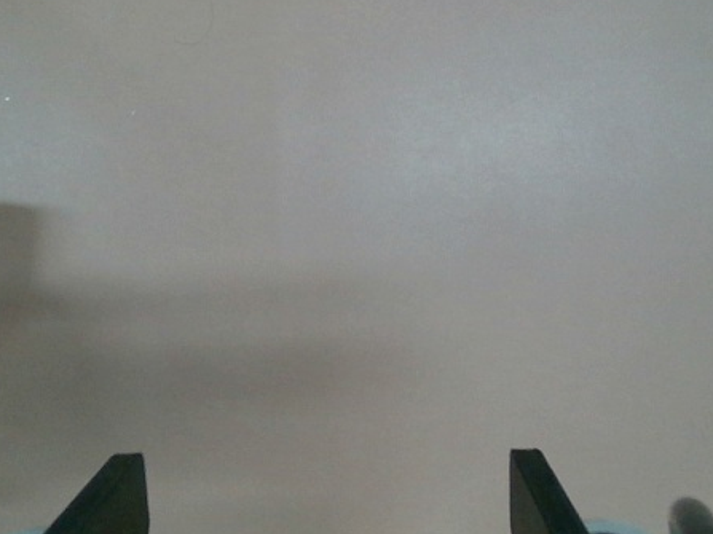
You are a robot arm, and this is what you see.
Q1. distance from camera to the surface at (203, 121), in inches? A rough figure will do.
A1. 26 in

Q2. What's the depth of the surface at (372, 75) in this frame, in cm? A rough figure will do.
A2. 64 cm

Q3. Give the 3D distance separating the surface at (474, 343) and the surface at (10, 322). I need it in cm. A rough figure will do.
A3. 52 cm

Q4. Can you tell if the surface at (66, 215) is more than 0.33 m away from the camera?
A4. yes

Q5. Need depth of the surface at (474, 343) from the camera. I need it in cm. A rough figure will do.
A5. 67 cm

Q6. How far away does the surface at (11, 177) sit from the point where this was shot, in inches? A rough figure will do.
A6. 27 in

